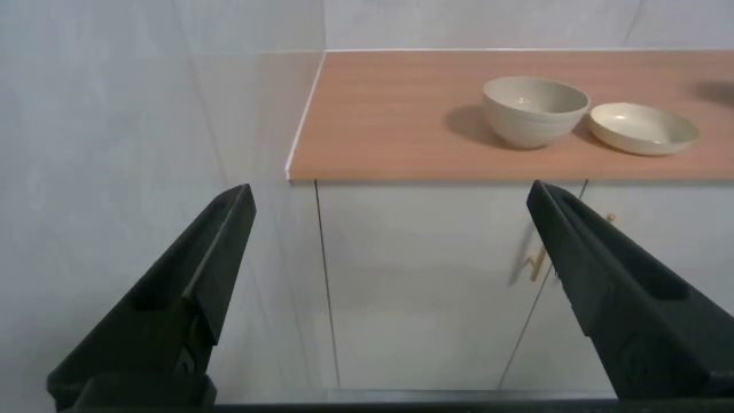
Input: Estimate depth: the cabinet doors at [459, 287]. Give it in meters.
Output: Roughly 0.673 m.
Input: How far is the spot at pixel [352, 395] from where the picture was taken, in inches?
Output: Roughly 38.4 in.
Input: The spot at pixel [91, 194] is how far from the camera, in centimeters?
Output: Roughly 14.6 cm.
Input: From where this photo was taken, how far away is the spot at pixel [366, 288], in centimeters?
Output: Roughly 66.6 cm.
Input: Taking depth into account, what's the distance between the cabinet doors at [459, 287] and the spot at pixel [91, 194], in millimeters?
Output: Roughly 613 mm.
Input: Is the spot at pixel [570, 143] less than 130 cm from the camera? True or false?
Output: True.
